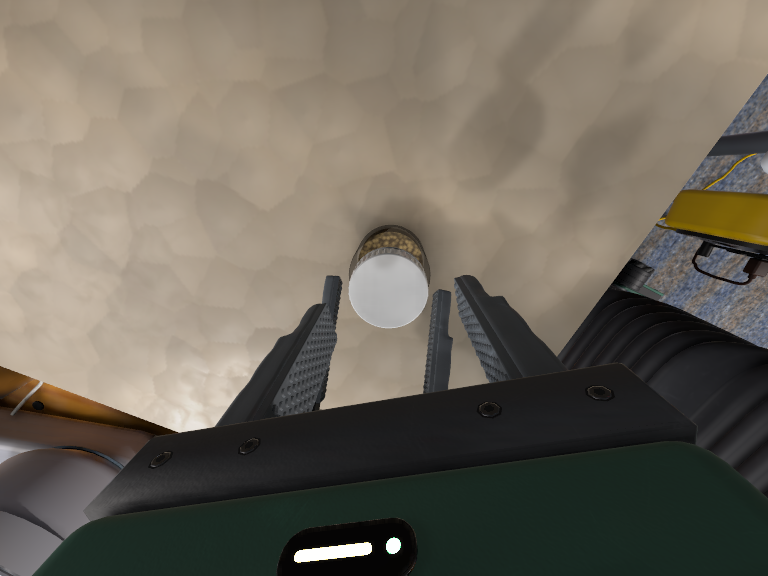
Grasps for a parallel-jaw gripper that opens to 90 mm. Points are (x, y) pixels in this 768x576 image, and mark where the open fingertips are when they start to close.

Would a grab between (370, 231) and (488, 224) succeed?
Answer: No

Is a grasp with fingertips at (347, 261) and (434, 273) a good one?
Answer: Yes

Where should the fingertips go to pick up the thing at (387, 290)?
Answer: [[339, 273], [438, 281]]

